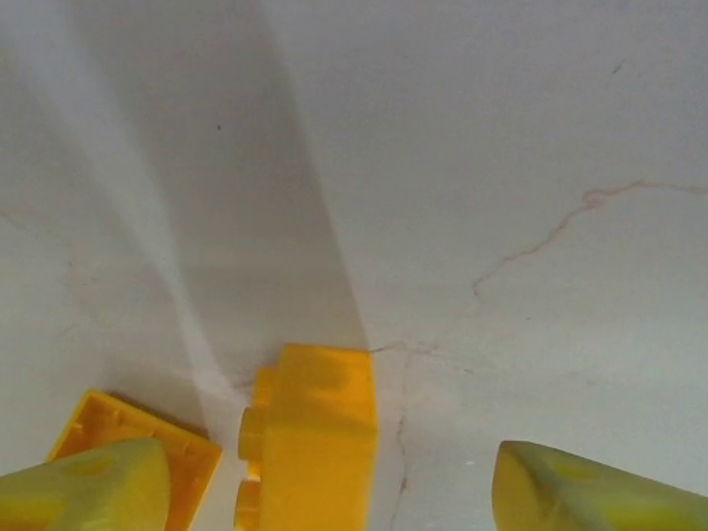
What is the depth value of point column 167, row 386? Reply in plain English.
Point column 167, row 386 appears at a camera distance of 12.8 centimetres.

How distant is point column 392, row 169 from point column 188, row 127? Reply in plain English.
Between point column 188, row 127 and point column 392, row 169, the distance is 4.1 centimetres.

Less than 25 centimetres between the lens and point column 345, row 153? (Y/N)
Y

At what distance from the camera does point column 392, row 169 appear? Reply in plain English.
Point column 392, row 169 sits 11.5 centimetres from the camera.

